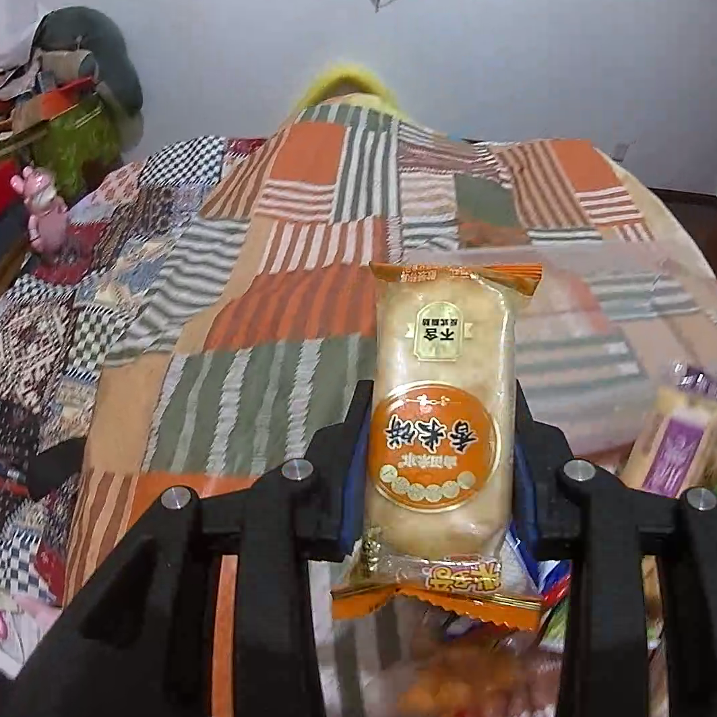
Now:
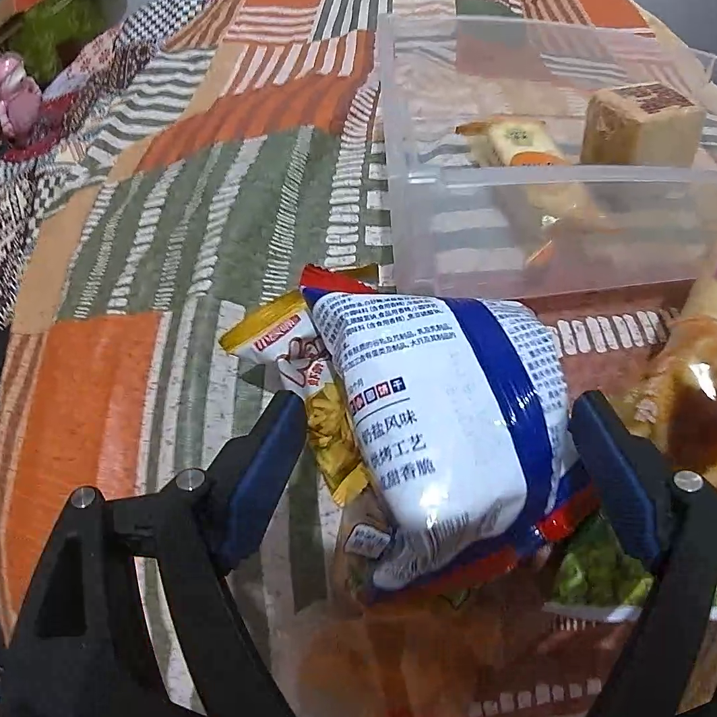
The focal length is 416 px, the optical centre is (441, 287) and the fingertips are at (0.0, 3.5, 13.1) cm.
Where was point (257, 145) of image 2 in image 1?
[316, 347]
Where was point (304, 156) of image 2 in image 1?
[356, 361]
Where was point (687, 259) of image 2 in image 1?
[636, 427]
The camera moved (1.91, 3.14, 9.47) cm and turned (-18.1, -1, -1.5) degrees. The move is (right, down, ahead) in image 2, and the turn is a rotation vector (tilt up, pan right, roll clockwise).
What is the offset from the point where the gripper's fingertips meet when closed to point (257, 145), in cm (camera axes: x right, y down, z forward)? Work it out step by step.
Same point in image 1: (316, 347)
Lens distortion: too large to triangulate
Depth by eye ≈ 23.0 cm
Right of the camera ≈ -11.5 cm
Down from the camera ≈ -8.9 cm
Offset = (right, down, depth) − fingertips = (-11.5, -8.9, 23.0) − (0.0, 3.5, 13.1) = (-11.5, -12.4, 9.9) cm
Between the fingers? no
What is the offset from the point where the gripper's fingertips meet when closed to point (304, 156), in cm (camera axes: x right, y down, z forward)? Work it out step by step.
Same point in image 1: (356, 361)
Lens distortion: too large to triangulate
Depth by eye ≈ 22.5 cm
Right of the camera ≈ -8.0 cm
Down from the camera ≈ -7.6 cm
Offset = (right, down, depth) − fingertips = (-8.0, -7.6, 22.5) − (0.0, 3.5, 13.1) = (-8.0, -11.1, 9.4) cm
Between the fingers? no
